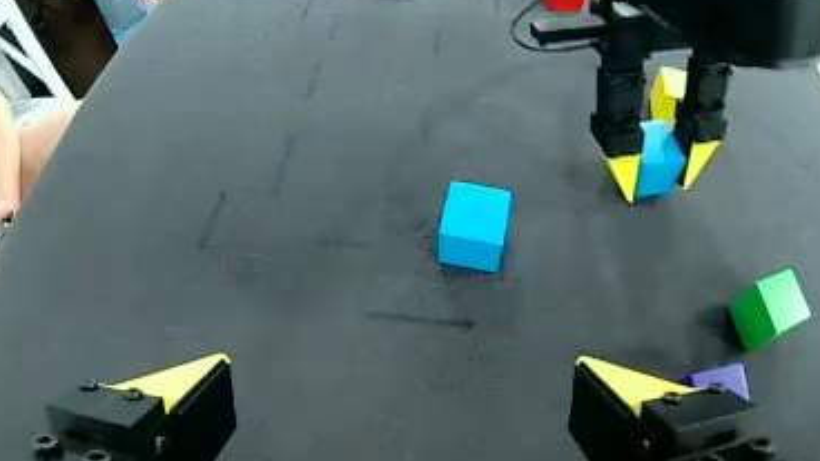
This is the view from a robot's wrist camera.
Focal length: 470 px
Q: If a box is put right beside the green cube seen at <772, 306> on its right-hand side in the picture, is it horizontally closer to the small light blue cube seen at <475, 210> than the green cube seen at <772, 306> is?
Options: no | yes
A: no
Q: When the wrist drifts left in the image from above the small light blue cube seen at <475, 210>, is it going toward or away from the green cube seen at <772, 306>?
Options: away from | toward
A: away from
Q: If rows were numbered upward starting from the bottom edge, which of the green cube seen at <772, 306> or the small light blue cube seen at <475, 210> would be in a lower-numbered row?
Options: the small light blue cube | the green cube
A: the green cube
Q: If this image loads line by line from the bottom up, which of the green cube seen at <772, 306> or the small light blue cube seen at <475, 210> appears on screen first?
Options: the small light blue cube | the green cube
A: the green cube
